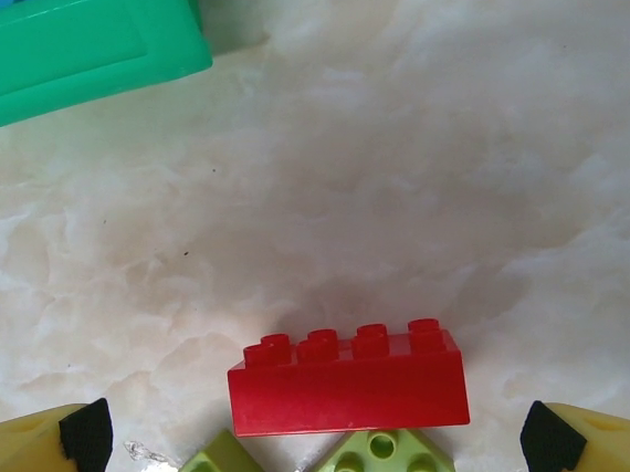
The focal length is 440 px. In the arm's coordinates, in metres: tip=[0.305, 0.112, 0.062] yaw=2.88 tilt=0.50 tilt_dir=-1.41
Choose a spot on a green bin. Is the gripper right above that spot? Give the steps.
Green bin: pixel (69, 46)
Where the gripper would land: (333, 394)
Error right in the picture ≈ -0.074 m
Error up in the picture ≈ 0.097 m
Picture right, in the arm's axes = (cos(yaw), sin(yaw)) = (cos(2.88), sin(2.88)) = (-0.966, 0.259)
Picture up, in the arm's axes = (-sin(yaw), cos(yaw)) = (-0.259, -0.966)
Move = error right · picture right + error up · picture up = -0.074 · (-0.966, 0.259) + 0.097 · (-0.259, -0.966) = (0.046, -0.113) m
New position = tip + move = (0.305, 0.112) + (0.046, -0.113) = (0.351, -0.001) m
Distance to move = √(0.046² + (-0.113)²) = 0.122 m
Lined up (within 0.02 m)? 0.122 ≥ 0.02, so no
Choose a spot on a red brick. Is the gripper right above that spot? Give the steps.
Red brick: pixel (350, 380)
Where the gripper would land: (333, 394)
Error right in the picture ≈ 0.005 m
Error up in the picture ≈ 0.004 m
Picture right, in the arm's axes = (cos(yaw), sin(yaw)) = (cos(2.88), sin(2.88)) = (-0.966, 0.259)
Picture up, in the arm's axes = (-sin(yaw), cos(yaw)) = (-0.259, -0.966)
Move = error right · picture right + error up · picture up = 0.005 · (-0.966, 0.259) + 0.004 · (-0.259, -0.966) = (-0.006, -0.003) m
New position = tip + move = (0.305, 0.112) + (-0.006, -0.003) = (0.299, 0.109) m
Distance to move = √((-0.006)² + (-0.003)²) = 0.007 m
Lined up (within 0.02 m)? 0.007 < 0.02, so yes
